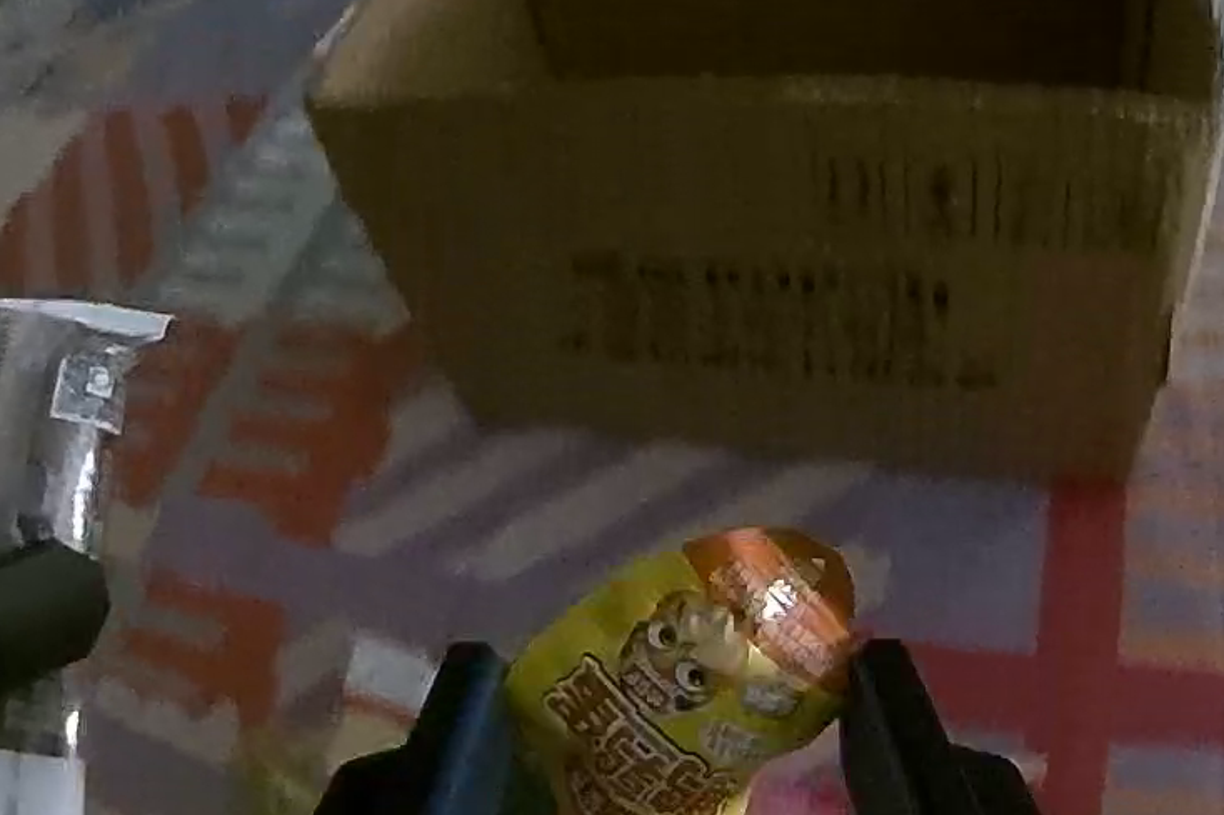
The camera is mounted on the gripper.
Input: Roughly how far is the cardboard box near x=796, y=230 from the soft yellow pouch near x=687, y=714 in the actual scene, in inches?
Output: 6.2 inches
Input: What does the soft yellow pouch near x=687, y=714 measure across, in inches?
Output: 1.6 inches
